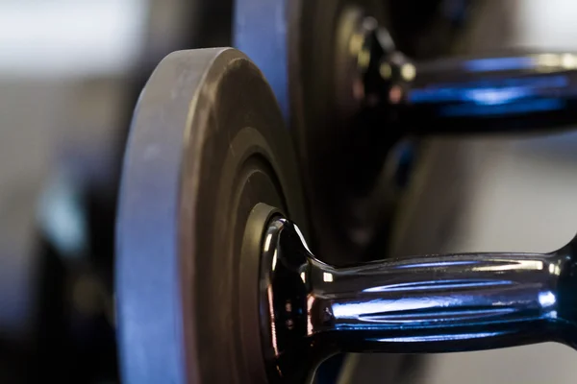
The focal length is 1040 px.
1. Which one is less deep in the scene, the spot at (443, 291) or the spot at (307, 140)?
That's the spot at (443, 291).
2. which one is more distant the spot at (340, 176) or the spot at (506, 259)
The spot at (340, 176) sits farther back.
3. From the metal handle shaft at (440, 301), how far is the spot at (443, 291), in centimetres?
They're about 0.4 centimetres apart.
4. Estimate how far from the lens the metal handle shaft at (440, 301) is. (in centimetres)
About 39.9 centimetres from the camera.
